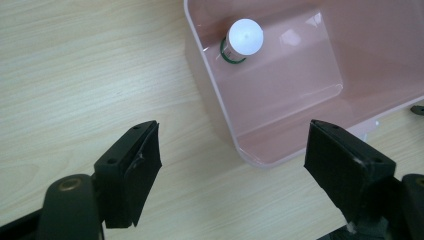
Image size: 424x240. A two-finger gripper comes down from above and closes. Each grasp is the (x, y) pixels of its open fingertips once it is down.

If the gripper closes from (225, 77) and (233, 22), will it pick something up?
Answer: No

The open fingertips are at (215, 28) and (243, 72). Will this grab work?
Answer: Yes

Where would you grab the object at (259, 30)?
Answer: [[221, 26], [254, 62]]

